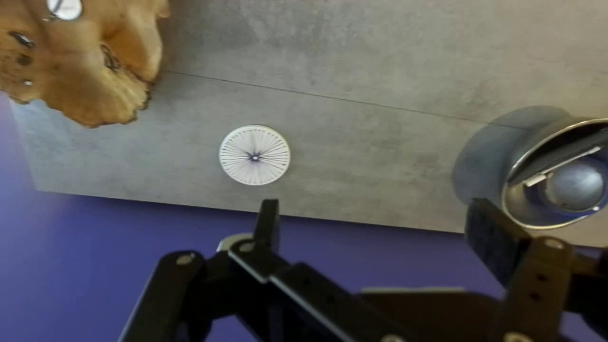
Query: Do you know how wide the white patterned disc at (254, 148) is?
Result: 10.6 cm.
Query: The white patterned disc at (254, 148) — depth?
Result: 52.0 cm.
